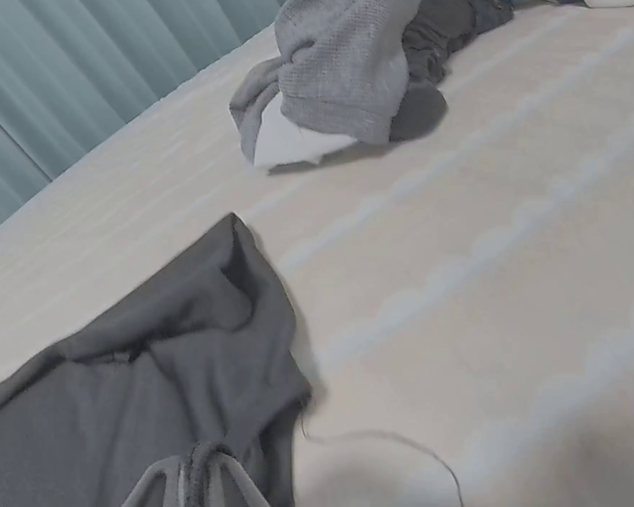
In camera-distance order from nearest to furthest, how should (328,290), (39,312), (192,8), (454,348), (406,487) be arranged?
(406,487)
(454,348)
(328,290)
(39,312)
(192,8)

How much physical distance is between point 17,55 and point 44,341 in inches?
54.52

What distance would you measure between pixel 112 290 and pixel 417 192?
0.27 meters

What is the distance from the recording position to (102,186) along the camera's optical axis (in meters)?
0.60

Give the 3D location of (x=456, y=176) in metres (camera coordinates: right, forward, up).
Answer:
(0.088, 0.236, 0.046)

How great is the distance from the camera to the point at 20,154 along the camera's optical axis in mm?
1180

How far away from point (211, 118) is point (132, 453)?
1.681 ft

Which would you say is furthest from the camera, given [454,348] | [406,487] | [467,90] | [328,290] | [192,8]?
[192,8]

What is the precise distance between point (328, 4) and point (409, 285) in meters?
0.25

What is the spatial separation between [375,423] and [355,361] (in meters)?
0.03

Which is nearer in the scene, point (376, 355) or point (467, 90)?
point (376, 355)

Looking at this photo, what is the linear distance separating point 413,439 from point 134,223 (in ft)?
1.22

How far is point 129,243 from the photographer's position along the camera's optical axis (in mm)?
361

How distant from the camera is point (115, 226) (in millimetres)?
417

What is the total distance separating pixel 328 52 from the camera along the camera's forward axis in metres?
0.26

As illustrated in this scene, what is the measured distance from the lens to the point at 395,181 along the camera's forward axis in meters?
0.26

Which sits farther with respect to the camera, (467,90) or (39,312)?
(39,312)

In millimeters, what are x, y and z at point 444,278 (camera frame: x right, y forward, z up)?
(63, 189, -12)

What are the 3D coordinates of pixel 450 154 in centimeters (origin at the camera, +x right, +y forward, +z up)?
(9.1, 25.4, 6.5)

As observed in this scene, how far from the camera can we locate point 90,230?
0.45 meters

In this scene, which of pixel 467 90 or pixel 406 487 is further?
pixel 467 90

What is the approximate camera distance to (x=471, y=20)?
0.36 metres

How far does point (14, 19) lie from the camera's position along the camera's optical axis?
92.3cm
